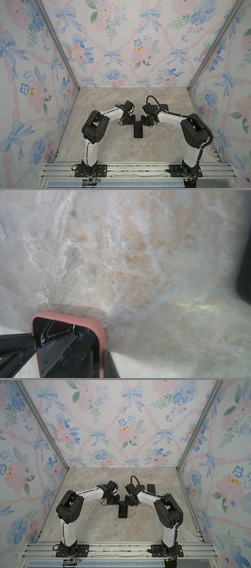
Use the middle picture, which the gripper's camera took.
Prompt: What is the direct line distance between the screen at [69, 358] and the spot at pixel [57, 363] (centimeters)? Just the number.
Response: 1.7

Prompt: What's the camera's distance to the screen at [69, 358] (centimeters)? Just the number.
Response: 9.9

Prompt: How far off is the pink phone case at [66, 316] from the spot at pixel [33, 233] (centimeters)? Just the number.
Response: 7.3

Prompt: Estimate depth: the pink phone case at [66, 316]. In centimeters, please. Just the number.
Response: 9.7

Prompt: Would you say the spot at pixel [112, 321] lies more than 4 cm from where the camera is? Reply YES or NO.
Response: YES.

